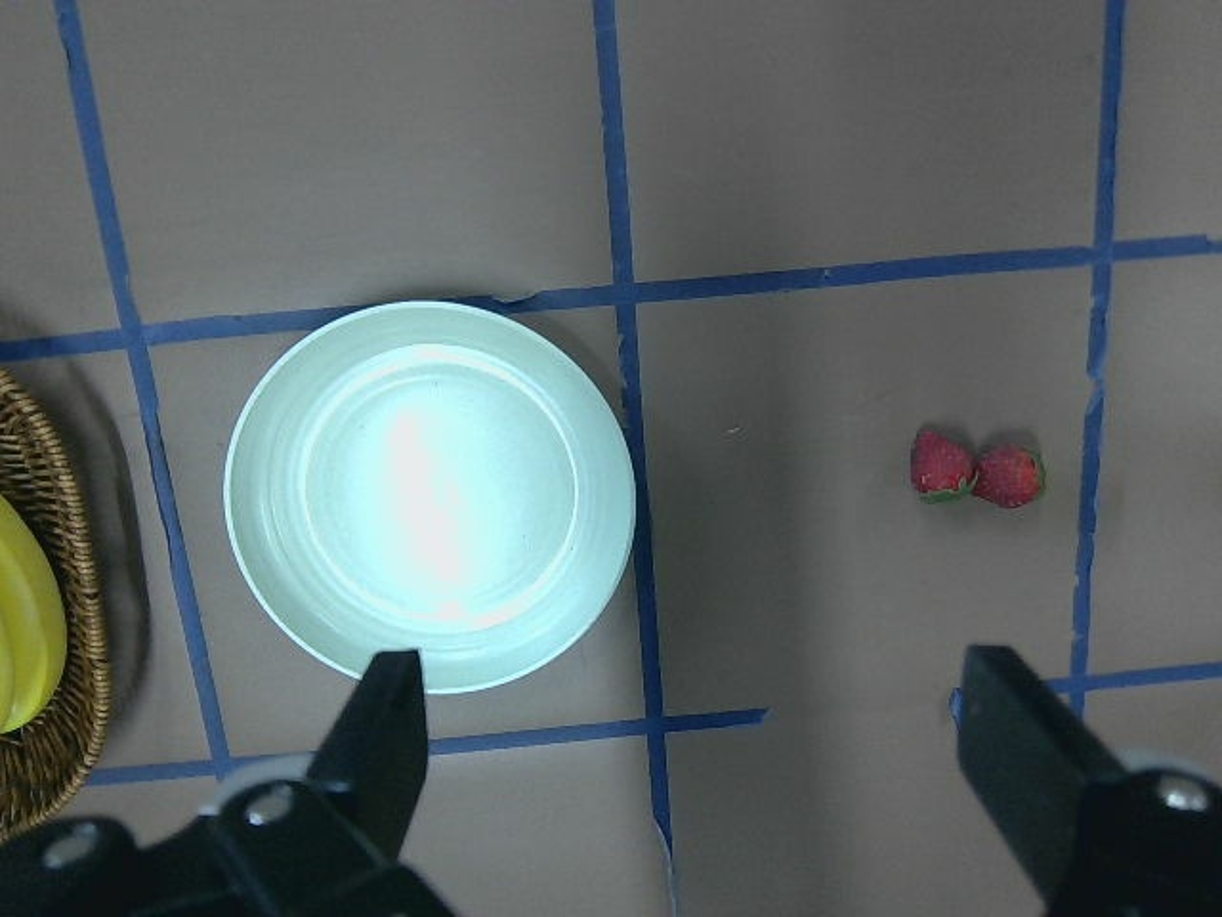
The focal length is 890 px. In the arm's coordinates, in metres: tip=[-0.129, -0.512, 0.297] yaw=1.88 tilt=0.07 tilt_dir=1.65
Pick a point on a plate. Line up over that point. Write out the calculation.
Plate: at (430, 491)
Going straight down, the gripper lands at: (624, 403)
Gap right in the image ≈ -0.098 m
Gap up in the image ≈ -0.041 m
Image right, in the arm's axes = (cos(yaw), sin(yaw)) = (cos(1.88), sin(1.88)) = (-0.304, 0.953)
Image up, in the arm's axes = (-sin(yaw), cos(yaw)) = (-0.953, -0.304)
Move = gap right * image right + gap up * image up = -0.098 * (-0.304, 0.953) + (-0.041) * (-0.953, -0.304) = (0.069, -0.081) m
New position = tip + move = (-0.129, -0.512) + (0.069, -0.081) = (-0.060, -0.593) m
Distance to move = sqrt(0.069^2 + (-0.081)^2) = 0.106 m
Lined up to begin with (within 0.02 m)? 0.106 >= 0.02, so no
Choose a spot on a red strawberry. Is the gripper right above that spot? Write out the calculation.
Red strawberry: at (944, 467)
Going straight down, the gripper lands at: (624, 403)
Gap right in the image ≈ 0.156 m
Gap up in the image ≈ -0.031 m
Image right, in the arm's axes = (cos(yaw), sin(yaw)) = (cos(1.88), sin(1.88)) = (-0.304, 0.953)
Image up, in the arm's axes = (-sin(yaw), cos(yaw)) = (-0.953, -0.304)
Move = gap right * image right + gap up * image up = 0.156 * (-0.304, 0.953) + (-0.031) * (-0.953, -0.304) = (-0.018, 0.158) m
New position = tip + move = (-0.129, -0.512) + (-0.018, 0.158) = (-0.147, -0.354) m
Distance to move = sqrt((-0.018)^2 + 0.158^2) = 0.159 m
Lined up (within 0.02 m)? 0.159 >= 0.02, so no
